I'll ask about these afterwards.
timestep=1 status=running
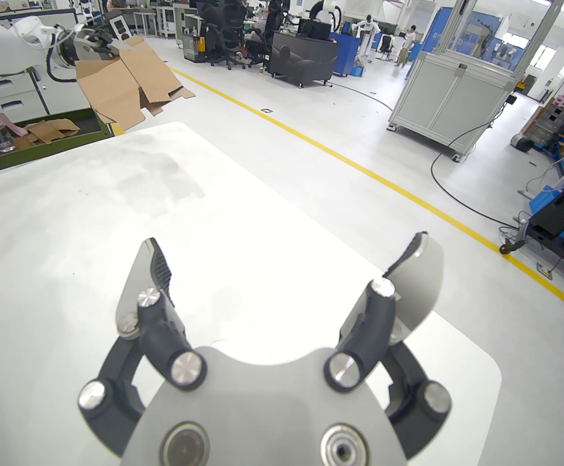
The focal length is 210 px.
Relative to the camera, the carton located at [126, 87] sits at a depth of 0.36 m.
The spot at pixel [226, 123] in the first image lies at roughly 2.19 m from the camera.
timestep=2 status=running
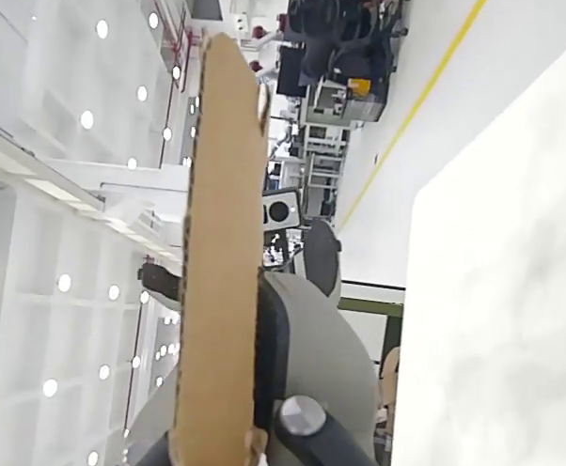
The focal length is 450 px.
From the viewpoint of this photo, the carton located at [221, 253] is 0.09 m away.
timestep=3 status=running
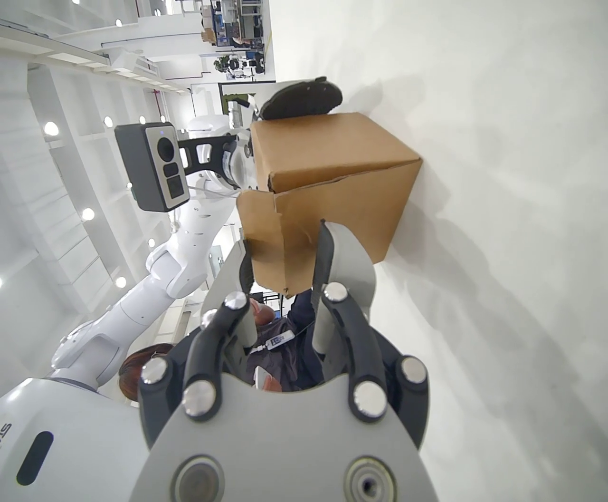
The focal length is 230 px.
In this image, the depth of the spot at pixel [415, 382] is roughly 0.06 m.
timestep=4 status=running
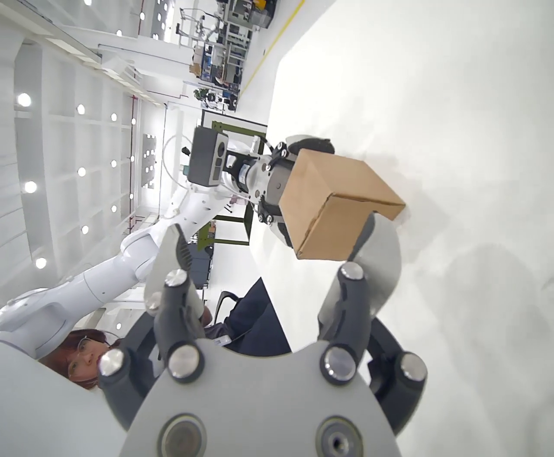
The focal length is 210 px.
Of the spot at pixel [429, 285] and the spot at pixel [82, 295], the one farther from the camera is the spot at pixel [82, 295].
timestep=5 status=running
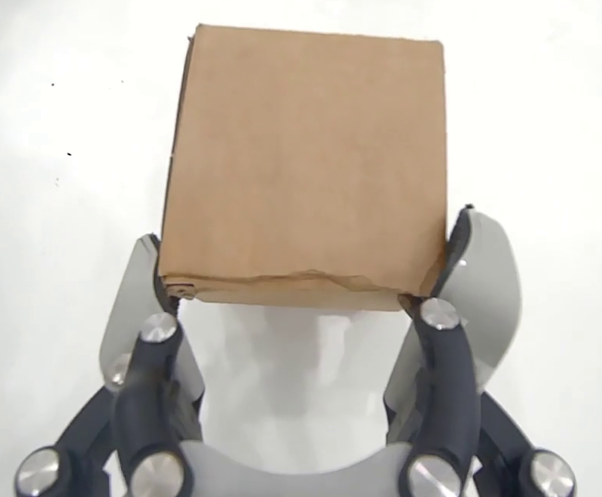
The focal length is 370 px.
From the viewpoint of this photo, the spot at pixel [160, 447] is 0.06 m away.
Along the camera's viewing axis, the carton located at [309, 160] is 0.10 m out.
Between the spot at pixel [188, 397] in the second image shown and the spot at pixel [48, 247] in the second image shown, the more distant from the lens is the spot at pixel [48, 247] in the second image shown.
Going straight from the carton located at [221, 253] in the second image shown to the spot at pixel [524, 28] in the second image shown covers 2.20 m.
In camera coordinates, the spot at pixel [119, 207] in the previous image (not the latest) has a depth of 6.26 m.
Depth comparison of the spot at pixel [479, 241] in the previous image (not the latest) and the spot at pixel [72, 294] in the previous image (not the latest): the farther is the spot at pixel [72, 294] in the previous image (not the latest).
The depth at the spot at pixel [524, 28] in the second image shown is 1.90 m.
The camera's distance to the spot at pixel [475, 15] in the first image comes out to 1.83 m.
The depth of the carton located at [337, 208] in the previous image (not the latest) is 0.17 m.
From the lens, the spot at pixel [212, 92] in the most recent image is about 0.10 m away.
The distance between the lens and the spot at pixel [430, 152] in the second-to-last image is 0.16 m.
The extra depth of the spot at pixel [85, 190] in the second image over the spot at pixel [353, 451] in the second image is 5.62 m.
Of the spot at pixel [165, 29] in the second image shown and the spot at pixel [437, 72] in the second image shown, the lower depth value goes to the spot at pixel [437, 72] in the second image shown.
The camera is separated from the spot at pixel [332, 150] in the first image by 2.06 m.
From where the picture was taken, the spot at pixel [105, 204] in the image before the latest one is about 5.68 m away.
